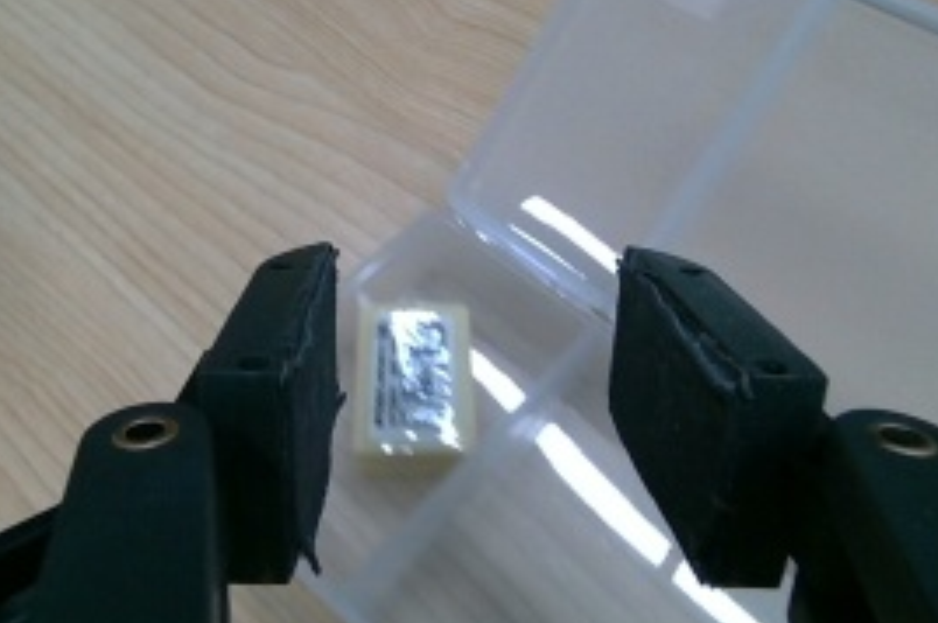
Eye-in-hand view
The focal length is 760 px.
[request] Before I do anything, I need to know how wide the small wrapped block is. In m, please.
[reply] 0.024 metres.
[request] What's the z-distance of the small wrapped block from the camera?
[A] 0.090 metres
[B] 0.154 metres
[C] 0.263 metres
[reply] B
